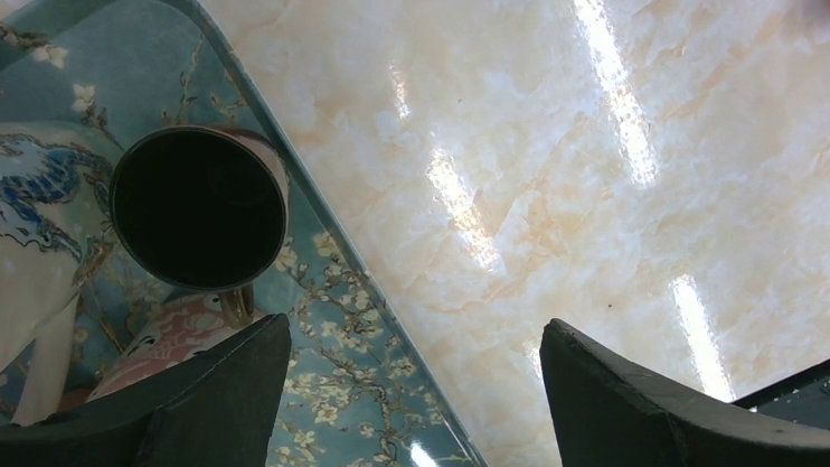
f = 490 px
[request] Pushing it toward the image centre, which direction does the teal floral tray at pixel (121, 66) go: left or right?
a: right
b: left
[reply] a: right
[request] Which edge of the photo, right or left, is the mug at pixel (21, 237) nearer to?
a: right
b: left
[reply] b: left
